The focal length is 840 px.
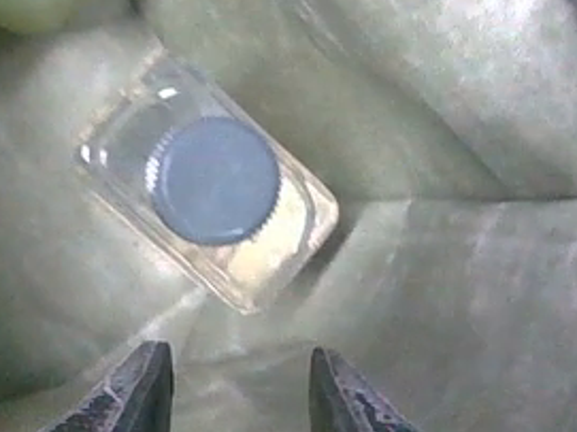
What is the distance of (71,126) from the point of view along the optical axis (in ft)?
1.25

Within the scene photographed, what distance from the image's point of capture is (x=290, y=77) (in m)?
0.31

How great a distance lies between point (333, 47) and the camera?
0.26 m

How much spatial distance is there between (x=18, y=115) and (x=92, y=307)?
95 millimetres

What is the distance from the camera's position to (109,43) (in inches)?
15.14

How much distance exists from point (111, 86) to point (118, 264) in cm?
8.3

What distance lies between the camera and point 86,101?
383 millimetres

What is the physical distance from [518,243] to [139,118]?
10.6cm

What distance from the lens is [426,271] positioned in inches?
9.60

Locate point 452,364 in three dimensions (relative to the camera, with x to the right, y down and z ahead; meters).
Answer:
(0.040, 0.036, 0.203)

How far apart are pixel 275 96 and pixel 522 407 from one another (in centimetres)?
18.6

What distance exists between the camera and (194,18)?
34.7cm

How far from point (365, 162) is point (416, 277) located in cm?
6.2

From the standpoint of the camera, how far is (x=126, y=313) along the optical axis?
392 millimetres

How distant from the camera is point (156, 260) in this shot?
394 millimetres

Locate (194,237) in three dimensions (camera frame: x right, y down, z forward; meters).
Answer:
(-0.025, 0.006, 0.221)

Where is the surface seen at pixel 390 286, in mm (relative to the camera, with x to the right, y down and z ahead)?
(31, 22, 258)
